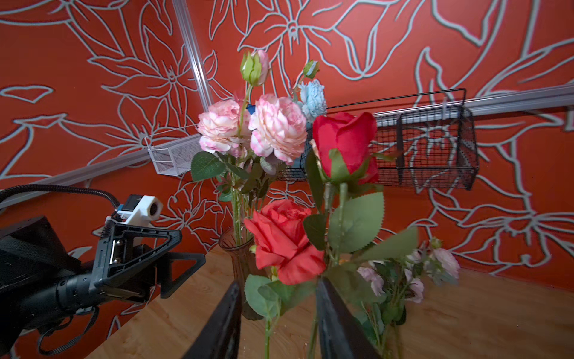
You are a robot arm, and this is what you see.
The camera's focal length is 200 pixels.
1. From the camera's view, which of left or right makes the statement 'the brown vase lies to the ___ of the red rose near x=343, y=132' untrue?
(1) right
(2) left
1
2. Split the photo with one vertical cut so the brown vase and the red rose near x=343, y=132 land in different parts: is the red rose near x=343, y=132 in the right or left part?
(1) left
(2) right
2
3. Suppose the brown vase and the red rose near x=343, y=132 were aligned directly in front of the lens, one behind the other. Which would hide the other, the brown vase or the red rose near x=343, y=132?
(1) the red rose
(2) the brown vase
1
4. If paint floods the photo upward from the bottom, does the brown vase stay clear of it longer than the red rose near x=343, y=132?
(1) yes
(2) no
2
